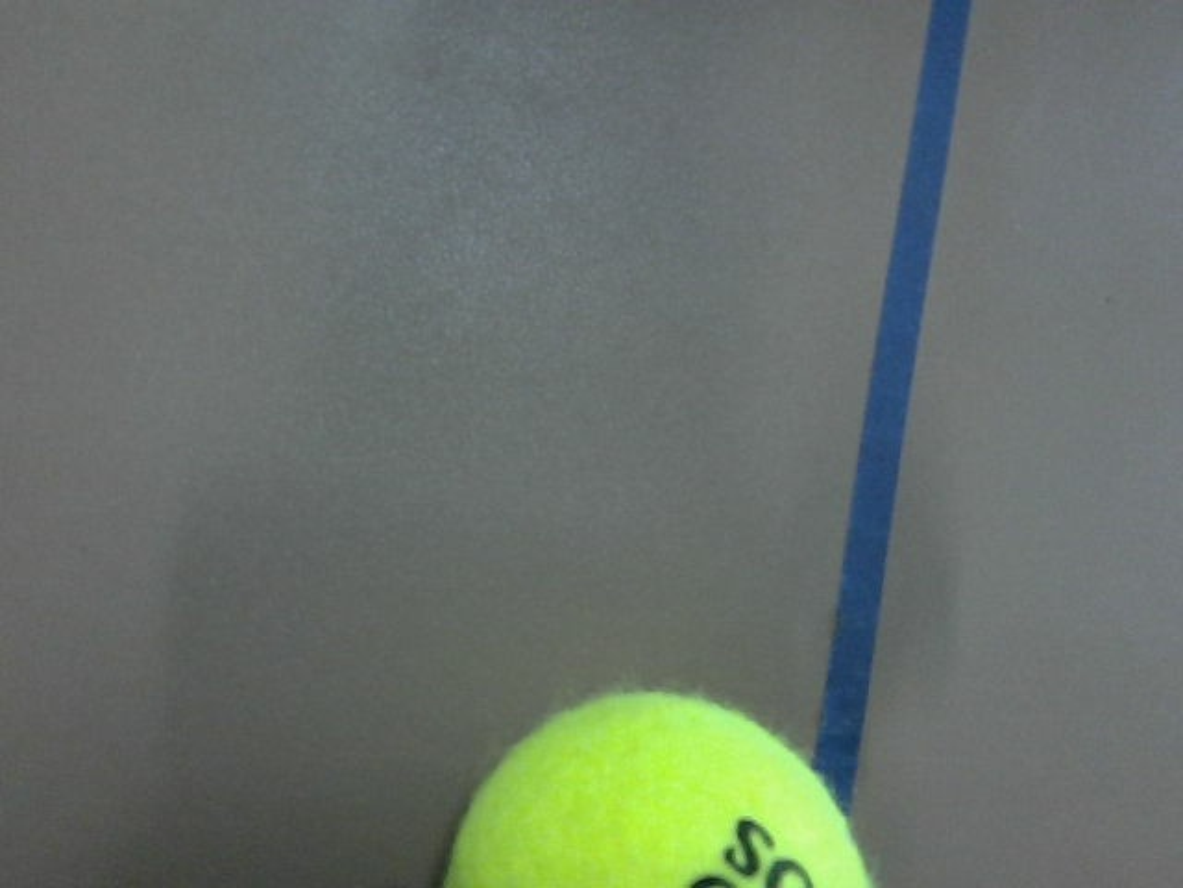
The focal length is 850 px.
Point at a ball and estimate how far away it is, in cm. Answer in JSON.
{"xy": [642, 787], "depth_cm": 12.6}
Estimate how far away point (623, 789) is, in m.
0.13
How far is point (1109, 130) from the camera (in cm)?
20.9
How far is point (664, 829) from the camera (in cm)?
12.1
